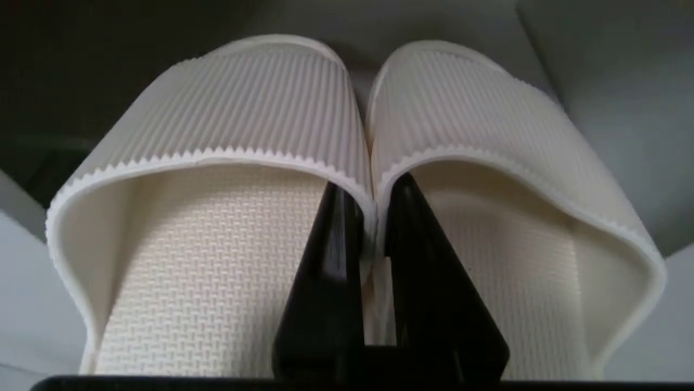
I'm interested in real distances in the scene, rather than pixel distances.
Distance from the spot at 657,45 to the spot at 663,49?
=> ~0.005 m.
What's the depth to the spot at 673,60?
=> ~0.200 m.
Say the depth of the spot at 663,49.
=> ~0.206 m.
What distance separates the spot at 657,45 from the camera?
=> ~0.209 m.
